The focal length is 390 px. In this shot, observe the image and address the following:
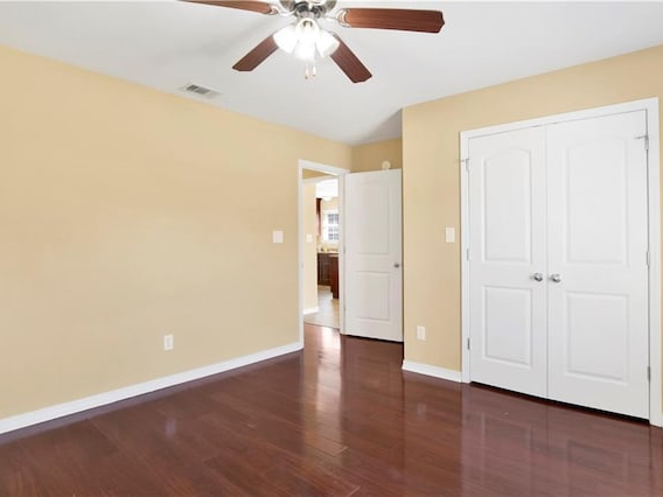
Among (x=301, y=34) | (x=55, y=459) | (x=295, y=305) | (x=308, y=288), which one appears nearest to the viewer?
(x=301, y=34)

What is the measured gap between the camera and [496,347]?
3.10 metres

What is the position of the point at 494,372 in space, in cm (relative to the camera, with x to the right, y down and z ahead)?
(131, 100, 310)

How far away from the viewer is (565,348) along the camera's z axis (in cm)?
277

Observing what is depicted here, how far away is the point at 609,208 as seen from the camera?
2.59 metres

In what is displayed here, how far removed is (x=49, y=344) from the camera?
2656 mm

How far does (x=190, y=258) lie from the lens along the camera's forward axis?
3399 millimetres

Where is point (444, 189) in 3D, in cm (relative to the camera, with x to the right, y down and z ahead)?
(98, -51, 336)

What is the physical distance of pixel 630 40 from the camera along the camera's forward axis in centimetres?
235

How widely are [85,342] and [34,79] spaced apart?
178 centimetres

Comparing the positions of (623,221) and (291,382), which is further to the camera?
(291,382)

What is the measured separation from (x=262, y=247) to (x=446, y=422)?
233 centimetres

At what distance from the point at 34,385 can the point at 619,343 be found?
3860 mm

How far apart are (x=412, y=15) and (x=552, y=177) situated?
5.78 feet

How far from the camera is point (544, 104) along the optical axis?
2841 mm

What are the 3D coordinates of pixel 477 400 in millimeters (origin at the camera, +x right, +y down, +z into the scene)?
(1087, 1129, 2874)

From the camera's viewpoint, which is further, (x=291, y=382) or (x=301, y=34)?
(x=291, y=382)

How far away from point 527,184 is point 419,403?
1.82m

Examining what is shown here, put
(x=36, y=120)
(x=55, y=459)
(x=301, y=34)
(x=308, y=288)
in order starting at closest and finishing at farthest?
(x=301, y=34)
(x=55, y=459)
(x=36, y=120)
(x=308, y=288)

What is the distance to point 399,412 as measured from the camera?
269 centimetres

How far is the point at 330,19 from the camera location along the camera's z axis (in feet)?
6.19

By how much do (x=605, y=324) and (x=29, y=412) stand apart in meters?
3.84

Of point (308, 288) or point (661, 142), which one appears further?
point (308, 288)
